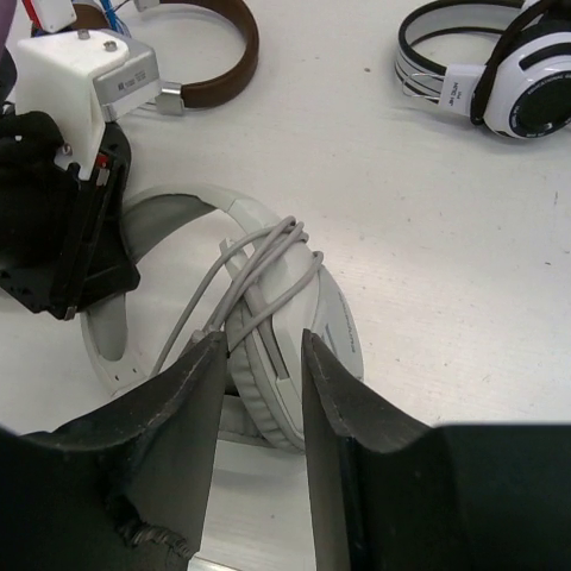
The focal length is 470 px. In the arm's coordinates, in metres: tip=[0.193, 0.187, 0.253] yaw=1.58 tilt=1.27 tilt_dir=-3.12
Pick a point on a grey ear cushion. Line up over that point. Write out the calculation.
Grey ear cushion: at (246, 365)
Where the gripper would land: (280, 393)
Error right in the image: about -0.017 m
Error up in the image: about 0.013 m
Image right, in the arm's axes = (cos(yaw), sin(yaw)) = (cos(1.58), sin(1.58)) = (-0.009, 1.000)
Image up, in the arm's axes = (-sin(yaw), cos(yaw)) = (-1.000, -0.009)
Move = error right * image right + error up * image up = -0.017 * (-0.009, 1.000) + 0.013 * (-1.000, -0.009) = (-0.013, -0.017) m
Target = tip + move = (0.193, 0.187) + (-0.013, -0.017) = (0.180, 0.170) m
Distance to move = sqrt((-0.013)^2 + (-0.017)^2) = 0.021 m
Lined up already (within 0.02 m)? 0.021 >= 0.02, so no
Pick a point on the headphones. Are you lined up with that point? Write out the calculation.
Headphones: at (563, 58)
Where the gripper would land: (280, 393)
Error right in the image: about 0.225 m
Error up in the image: about 0.275 m
Image right, in the arm's axes = (cos(yaw), sin(yaw)) = (cos(1.58), sin(1.58)) = (-0.009, 1.000)
Image up, in the arm's axes = (-sin(yaw), cos(yaw)) = (-1.000, -0.009)
Move = error right * image right + error up * image up = 0.225 * (-0.009, 1.000) + 0.275 * (-1.000, -0.009) = (-0.277, 0.223) m
Target = tip + move = (0.193, 0.187) + (-0.277, 0.223) = (-0.084, 0.410) m
Distance to move = sqrt((-0.277)^2 + 0.223^2) = 0.356 m
Lined up (within 0.02 m)? 0.356 >= 0.02, so no
